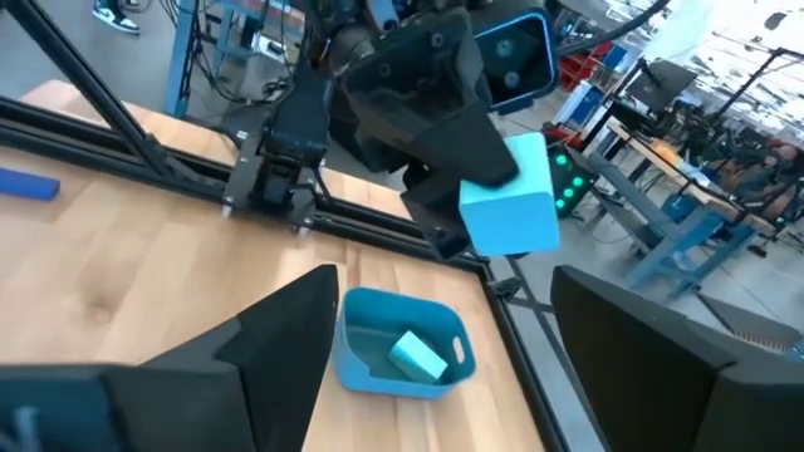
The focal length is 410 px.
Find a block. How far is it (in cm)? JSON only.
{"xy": [509, 195], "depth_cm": 13.9}
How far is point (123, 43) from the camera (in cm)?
223.3
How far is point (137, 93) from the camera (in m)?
1.924
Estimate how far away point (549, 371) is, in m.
1.877
